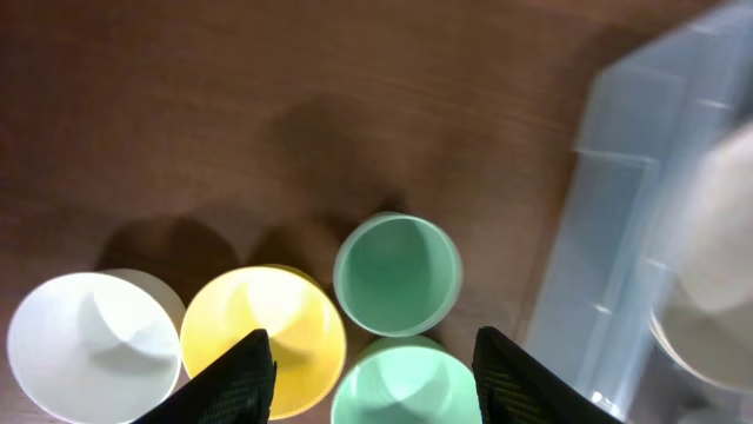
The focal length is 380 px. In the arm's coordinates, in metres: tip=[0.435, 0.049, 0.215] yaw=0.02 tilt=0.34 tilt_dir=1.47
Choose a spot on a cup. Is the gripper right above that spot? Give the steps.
Cup: pixel (92, 331)
Spot straight below the gripper: (365, 220)
Gap right in the image ≈ -0.227 m
Gap up in the image ≈ -0.092 m
Image right, in the arm's axes = (cos(yaw), sin(yaw)) = (cos(0.02), sin(0.02)) = (1.000, 0.020)
Image up, in the arm's axes = (-sin(yaw), cos(yaw)) = (-0.020, 1.000)
Move = gap right · image right + gap up · image up = -0.227 · (1.000, 0.020) + (-0.092) · (-0.020, 1.000) = (-0.225, -0.097) m
Goal = tip + move = (0.435, 0.049) + (-0.225, -0.097) = (0.210, -0.048) m
Distance to move = √((-0.225)² + (-0.097)²) = 0.245 m
Lined up (within 0.02 m)? 0.245 ≥ 0.02, so no
